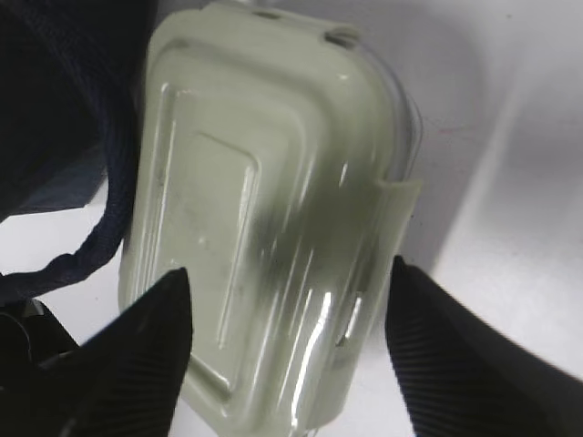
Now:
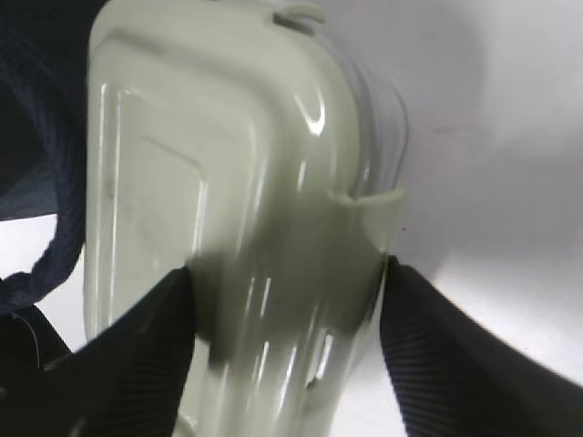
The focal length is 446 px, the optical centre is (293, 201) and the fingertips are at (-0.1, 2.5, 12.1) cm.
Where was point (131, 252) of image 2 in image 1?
[179, 232]
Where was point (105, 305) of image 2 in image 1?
[145, 284]
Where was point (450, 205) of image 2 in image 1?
[454, 194]
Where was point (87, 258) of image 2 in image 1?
[132, 240]
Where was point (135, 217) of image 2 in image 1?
[183, 201]
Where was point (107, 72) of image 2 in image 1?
[167, 75]
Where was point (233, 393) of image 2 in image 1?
[274, 347]
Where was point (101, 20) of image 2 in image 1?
[162, 30]
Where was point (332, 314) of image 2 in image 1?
[363, 280]
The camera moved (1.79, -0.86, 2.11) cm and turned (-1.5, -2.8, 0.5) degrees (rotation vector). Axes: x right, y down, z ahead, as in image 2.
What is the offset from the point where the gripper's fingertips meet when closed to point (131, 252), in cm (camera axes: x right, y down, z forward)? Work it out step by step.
Match in image 1: (179, 232)
Lens distortion: small
With the camera's turn undone = (179, 232) rotated by (1.5, 2.8, -0.5) degrees = (202, 221)
Parallax in x = 202 - 131 = 71 px
Pixels from centre = 202 - 293 = -91 px
Depth = (focal length * move right - pixels from centre * move ahead) / parallax = (446 * 1.79 - (-91) * 2.11) / 71 = (798.34 - (-192.01)) / 71 = 990.35 / 71 = 13.9 cm
Right of the camera = (x - centre x) * depth / focal length = (131 - 293) * 13.9 / 446 = -5.0 cm
Down from the camera = (y - centre y) * depth / focal length = (252 - 201) * 13.9 / 446 = 1.6 cm
From the fingertips = (right, down, depth) - fingertips = (-5.0, 1.6, 13.9) - (-0.1, 2.5, 12.1) = (-4.9, -0.9, 1.8) cm
Is that point where the fingertips would close? no
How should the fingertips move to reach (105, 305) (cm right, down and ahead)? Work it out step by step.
Match in image 1: (145, 284)
Lens distortion: small
With the camera's turn undone = (145, 284) rotated by (1.5, 2.8, -0.5) degrees = (170, 272)
Parallax in x = 170 - 105 = 65 px
Pixels from centre = 170 - 293 = -123 px
Depth = (focal length * move right - pixels from centre * move ahead) / parallax = (446 * 1.79 - (-123) * 2.11) / 65 = (798.34 - (-259.53)) / 65 = 1057.87 / 65 = 16.3 cm
Right of the camera = (x - centre x) * depth / focal length = (105 - 293) * 16.3 / 446 = -6.9 cm
Down from the camera = (y - centre y) * depth / focal length = (305 - 201) * 16.3 / 446 = 3.8 cm
From the fingertips = (right, down, depth) - fingertips = (-6.9, 3.8, 16.3) - (-0.1, 2.5, 12.1) = (-6.8, 1.3, 4.2) cm
Is that point where the fingertips would close? no
